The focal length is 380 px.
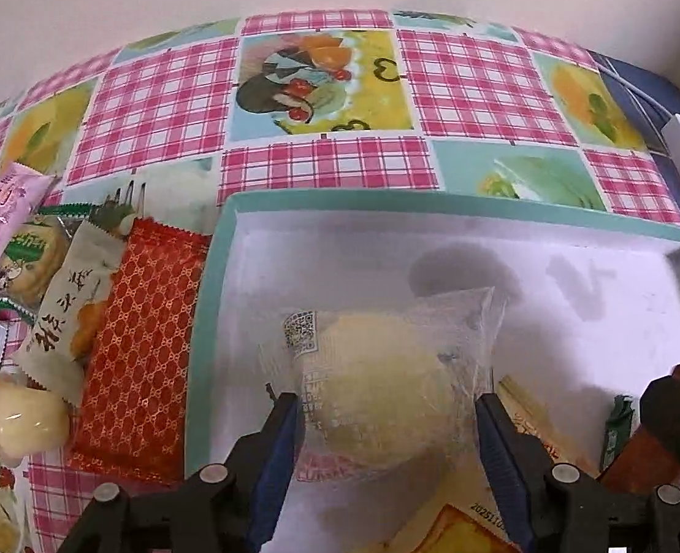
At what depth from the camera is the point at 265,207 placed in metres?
0.164

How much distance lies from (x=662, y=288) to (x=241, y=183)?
25.9cm

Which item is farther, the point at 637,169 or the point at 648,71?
the point at 648,71

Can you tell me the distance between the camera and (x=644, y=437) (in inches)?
3.29

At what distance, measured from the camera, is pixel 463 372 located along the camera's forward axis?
101 millimetres

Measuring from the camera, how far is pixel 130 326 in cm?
14.5

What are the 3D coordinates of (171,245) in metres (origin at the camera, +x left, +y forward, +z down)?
(0.079, 0.165, -0.016)

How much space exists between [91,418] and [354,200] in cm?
14.8

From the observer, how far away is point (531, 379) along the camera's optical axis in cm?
14.9

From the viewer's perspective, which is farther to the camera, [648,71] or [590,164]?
[648,71]

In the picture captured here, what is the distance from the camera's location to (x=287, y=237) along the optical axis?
0.582ft

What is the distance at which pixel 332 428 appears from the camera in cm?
9.3

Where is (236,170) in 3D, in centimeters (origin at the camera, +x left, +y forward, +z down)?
(5.9, 20.2, -6.0)

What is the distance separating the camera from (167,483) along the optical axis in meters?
0.123

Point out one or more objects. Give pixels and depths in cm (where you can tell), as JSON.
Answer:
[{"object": "clear wrapper", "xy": [387, 387]}, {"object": "red packet", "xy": [141, 350], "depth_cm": 14.2}, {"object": "beige packet", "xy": [68, 313], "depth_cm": 14.8}]

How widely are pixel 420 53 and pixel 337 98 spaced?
0.084m

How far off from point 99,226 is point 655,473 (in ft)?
0.860

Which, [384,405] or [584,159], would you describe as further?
[584,159]
